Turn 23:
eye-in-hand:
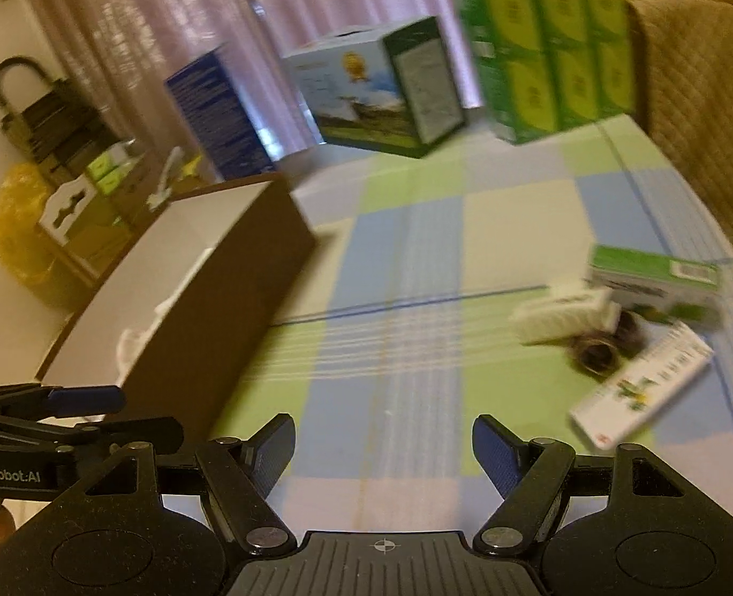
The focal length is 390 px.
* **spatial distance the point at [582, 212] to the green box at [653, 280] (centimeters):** 17
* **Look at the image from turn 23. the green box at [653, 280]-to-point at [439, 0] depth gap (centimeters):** 87
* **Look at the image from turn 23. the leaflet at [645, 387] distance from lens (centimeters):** 23
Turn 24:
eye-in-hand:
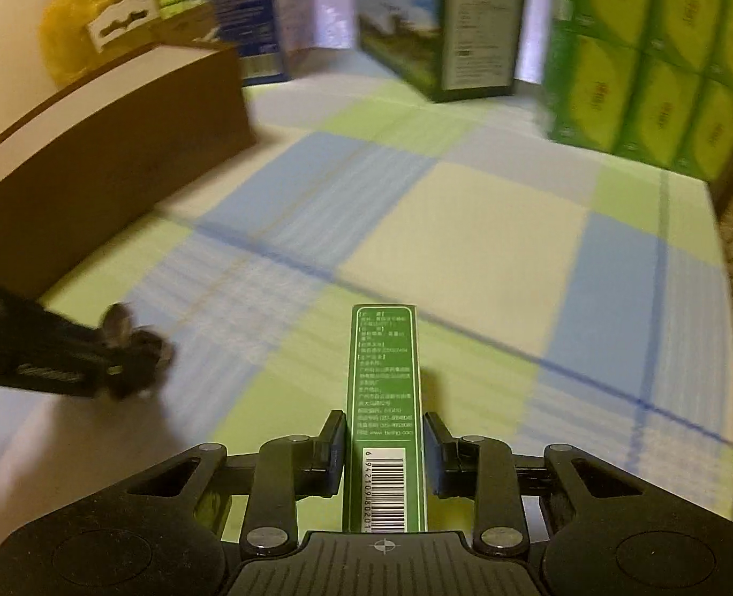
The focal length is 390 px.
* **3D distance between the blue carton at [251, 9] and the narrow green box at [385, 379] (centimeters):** 53
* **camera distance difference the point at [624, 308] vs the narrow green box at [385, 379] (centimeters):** 11
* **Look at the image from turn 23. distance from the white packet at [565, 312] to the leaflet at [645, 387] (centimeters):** 9
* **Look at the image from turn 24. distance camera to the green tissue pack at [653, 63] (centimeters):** 27
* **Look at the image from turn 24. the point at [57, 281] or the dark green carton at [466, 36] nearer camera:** point at [57, 281]
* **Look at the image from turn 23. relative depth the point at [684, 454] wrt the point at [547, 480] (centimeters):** 13
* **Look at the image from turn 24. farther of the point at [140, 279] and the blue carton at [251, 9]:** blue carton at [251, 9]
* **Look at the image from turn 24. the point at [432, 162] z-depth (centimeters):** 36
